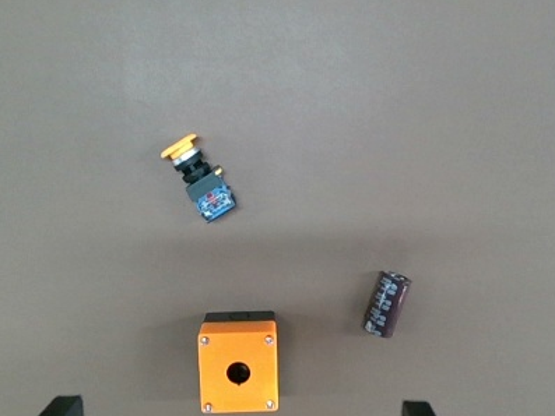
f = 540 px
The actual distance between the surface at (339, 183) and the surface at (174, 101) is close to 0.18 m.
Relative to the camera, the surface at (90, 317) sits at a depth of 0.55 m.
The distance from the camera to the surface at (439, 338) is 0.56 m.
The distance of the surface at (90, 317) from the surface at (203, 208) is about 0.17 m.
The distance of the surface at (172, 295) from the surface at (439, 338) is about 0.28 m.
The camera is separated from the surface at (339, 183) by 0.54 m.
